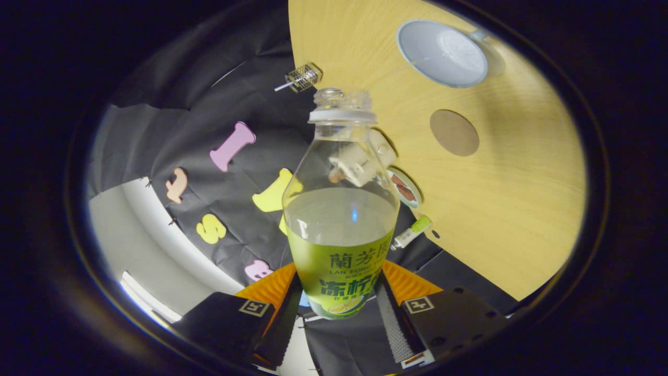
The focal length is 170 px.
The range from the camera to the round brown coaster at column 454, row 132 is 25.2 cm.
The photo places the point at column 418, row 129 at a depth of 36.1 cm.
The point at column 367, row 253 is at a depth of 7.6 cm.
The distance of the small green-and-white tube at column 412, row 231 from the point at column 367, row 253 is about 61.9 cm.
Measured point to point, the point at column 378, row 196 and the round brown coaster at column 454, row 132 are 30.4 cm apart.
distance from the point at column 418, row 129 to the point at column 337, row 160 is roughly 38.6 cm
